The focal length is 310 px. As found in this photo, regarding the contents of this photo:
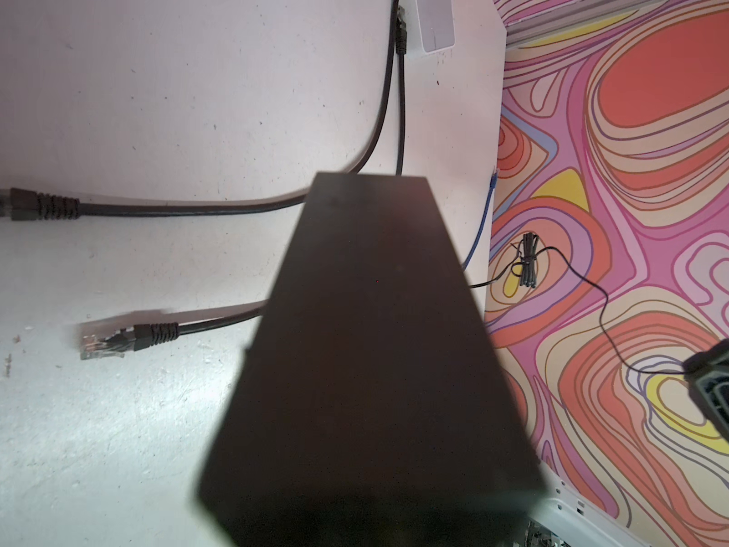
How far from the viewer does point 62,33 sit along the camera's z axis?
0.143 meters

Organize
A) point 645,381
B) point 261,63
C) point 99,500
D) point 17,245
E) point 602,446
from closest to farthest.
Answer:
point 17,245 → point 99,500 → point 261,63 → point 645,381 → point 602,446

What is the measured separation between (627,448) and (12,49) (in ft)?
3.095

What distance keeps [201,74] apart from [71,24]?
60mm

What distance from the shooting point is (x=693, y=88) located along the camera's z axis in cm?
53.6

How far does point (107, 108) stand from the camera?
0.158 m

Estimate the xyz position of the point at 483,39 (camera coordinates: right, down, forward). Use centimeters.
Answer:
(21.8, -40.1, 55.3)

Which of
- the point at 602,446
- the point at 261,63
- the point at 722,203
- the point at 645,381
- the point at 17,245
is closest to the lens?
the point at 17,245

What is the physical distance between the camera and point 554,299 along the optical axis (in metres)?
0.683

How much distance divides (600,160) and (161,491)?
2.706 feet

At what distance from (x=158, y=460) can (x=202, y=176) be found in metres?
0.172

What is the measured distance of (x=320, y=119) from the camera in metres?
0.271

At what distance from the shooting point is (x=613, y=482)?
64.2 centimetres

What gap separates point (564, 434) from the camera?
690 millimetres

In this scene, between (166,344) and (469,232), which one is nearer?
(166,344)

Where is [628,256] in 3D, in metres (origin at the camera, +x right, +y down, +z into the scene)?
(0.522, -0.031, 0.600)

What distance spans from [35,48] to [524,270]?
30.69 inches

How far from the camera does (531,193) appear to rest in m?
0.702

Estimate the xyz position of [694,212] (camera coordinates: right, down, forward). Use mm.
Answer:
(591, -103, 541)

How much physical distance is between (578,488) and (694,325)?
401 mm

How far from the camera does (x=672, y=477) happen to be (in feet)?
1.915

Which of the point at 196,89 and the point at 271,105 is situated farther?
the point at 271,105

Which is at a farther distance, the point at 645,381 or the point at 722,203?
the point at 645,381
